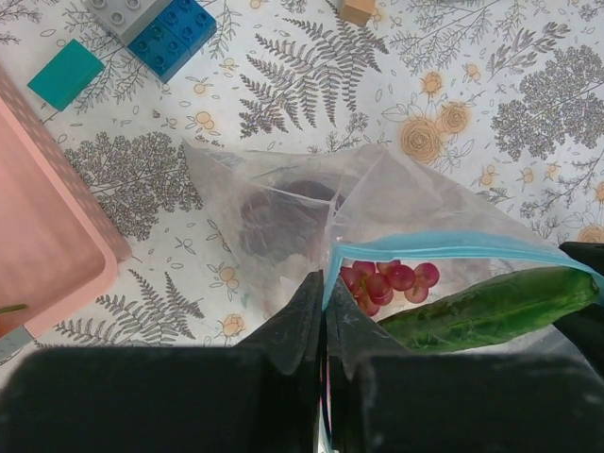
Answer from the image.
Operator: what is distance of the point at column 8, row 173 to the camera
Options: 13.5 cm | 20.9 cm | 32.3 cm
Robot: 32.3 cm
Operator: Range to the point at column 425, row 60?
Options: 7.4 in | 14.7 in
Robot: 14.7 in
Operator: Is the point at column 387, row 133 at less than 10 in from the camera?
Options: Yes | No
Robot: No
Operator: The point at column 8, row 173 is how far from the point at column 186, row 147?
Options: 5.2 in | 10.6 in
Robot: 5.2 in
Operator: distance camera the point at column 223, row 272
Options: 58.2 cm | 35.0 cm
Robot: 35.0 cm
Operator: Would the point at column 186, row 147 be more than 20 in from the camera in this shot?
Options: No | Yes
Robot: No
